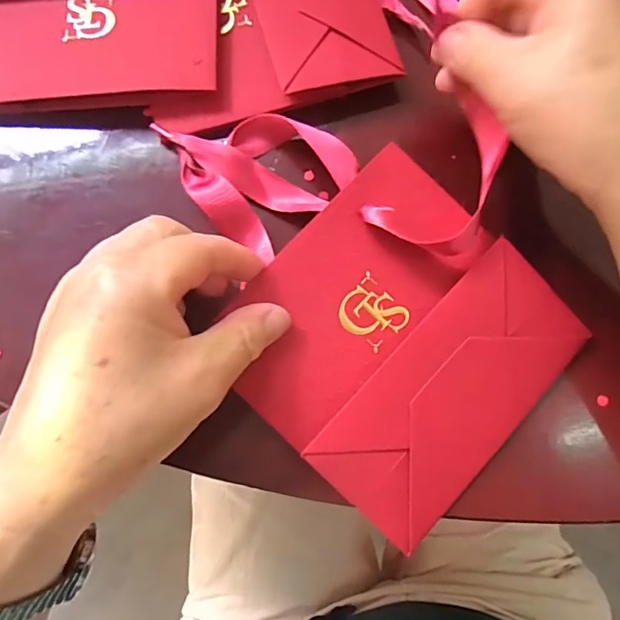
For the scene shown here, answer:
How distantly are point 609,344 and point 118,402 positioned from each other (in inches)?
9.10

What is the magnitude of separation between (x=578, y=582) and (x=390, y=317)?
1.151 feet

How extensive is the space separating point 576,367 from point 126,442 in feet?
0.690

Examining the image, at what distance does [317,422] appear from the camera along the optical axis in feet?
0.715

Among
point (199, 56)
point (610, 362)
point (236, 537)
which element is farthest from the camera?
point (236, 537)

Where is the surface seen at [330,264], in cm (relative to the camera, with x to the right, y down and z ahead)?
(1.1, -2.2, 22.8)

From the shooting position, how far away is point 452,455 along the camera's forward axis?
218mm

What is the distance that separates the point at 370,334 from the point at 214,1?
205mm

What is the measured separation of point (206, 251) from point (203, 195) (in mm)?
58

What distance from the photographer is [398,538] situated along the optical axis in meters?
0.213

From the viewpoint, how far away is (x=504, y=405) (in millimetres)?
223

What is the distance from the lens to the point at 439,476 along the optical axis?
216mm

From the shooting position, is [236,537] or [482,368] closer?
[482,368]

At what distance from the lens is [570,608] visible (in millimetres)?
382

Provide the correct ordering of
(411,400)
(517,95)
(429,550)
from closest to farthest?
(517,95) → (411,400) → (429,550)

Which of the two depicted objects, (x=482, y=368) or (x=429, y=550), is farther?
(x=429, y=550)

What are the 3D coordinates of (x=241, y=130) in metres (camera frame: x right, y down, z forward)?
(-0.035, -0.095, 0.257)

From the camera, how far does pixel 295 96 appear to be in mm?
258

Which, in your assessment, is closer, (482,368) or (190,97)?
(482,368)

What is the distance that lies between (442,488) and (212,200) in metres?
0.176

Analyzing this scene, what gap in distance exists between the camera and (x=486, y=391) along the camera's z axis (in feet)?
0.724

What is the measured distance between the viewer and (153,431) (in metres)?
0.168

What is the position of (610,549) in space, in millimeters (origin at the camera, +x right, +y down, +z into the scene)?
(651, 518, 992)
